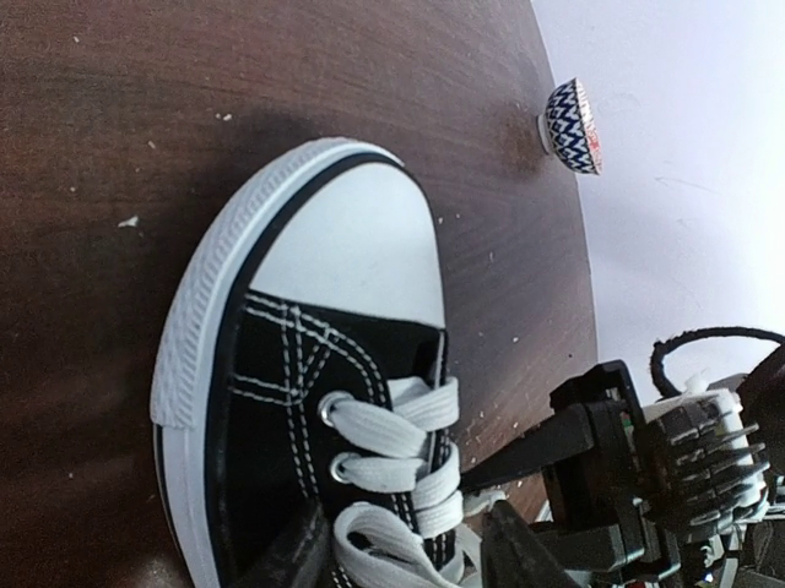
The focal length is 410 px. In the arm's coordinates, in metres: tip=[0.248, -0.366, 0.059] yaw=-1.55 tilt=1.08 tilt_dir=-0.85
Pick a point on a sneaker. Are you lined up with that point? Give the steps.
Sneaker: pixel (303, 391)
Going straight down, the gripper lands at: (380, 514)
Error right in the picture: about -0.020 m
Error up in the picture: about 0.032 m
Picture right, in the arm's axes = (cos(yaw), sin(yaw)) = (cos(-1.55), sin(-1.55)) = (0.021, -1.000)
Picture up, in the arm's axes = (-sin(yaw), cos(yaw)) = (1.000, 0.021)
Move = error right * picture right + error up * picture up = -0.020 * (0.021, -1.000) + 0.032 * (1.000, 0.021) = (0.032, 0.021) m
Goal = tip + move = (0.248, -0.366) + (0.032, 0.021) = (0.280, -0.345) m
Distance to move = sqrt(0.032^2 + 0.021^2) = 0.038 m
Lined up (within 0.02 m)? 0.038 >= 0.02, so no
